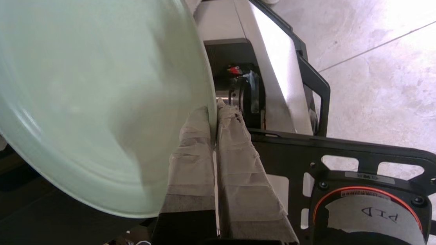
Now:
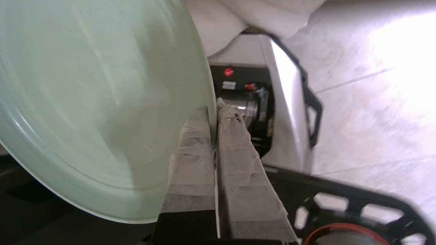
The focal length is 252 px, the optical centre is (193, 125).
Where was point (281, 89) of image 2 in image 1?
[271, 69]
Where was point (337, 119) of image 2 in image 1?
[351, 102]
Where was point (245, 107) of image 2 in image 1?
[229, 97]
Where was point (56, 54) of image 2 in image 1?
out of view
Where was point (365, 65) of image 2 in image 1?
[384, 27]
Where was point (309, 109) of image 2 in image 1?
[312, 93]
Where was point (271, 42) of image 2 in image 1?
[252, 7]
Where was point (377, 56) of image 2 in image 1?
[402, 13]
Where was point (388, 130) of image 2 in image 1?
[422, 112]
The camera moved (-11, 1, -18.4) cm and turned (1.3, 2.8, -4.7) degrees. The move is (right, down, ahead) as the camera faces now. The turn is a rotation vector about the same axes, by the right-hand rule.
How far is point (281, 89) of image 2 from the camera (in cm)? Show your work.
In image 1: (271, 69)
Lens distortion: small
Corrected for the turn = (271, 69) rotated by (-1.3, -2.8, 4.7) degrees = (261, 82)
Shift in x = 261 - 281 = -20 px
Pixels from centre = 261 - 193 = 68 px
Depth = (focal length · move right - pixels from centre · move ahead) / shift = (252 · (-11) - 68 · (-18.4)) / (-20) = (-2772 - (-1251.2)) / (-20) = -1520.8 / (-20) = 76.0 cm
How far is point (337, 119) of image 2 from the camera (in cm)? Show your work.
In image 1: (351, 102)
Lens distortion: small
Corrected for the turn = (351, 102) rotated by (-1.3, -2.8, 4.7) degrees = (335, 120)
Shift in x = 335 - 337 = -2 px, too small to triangulate
Estimated depth ≈ 93.1 cm
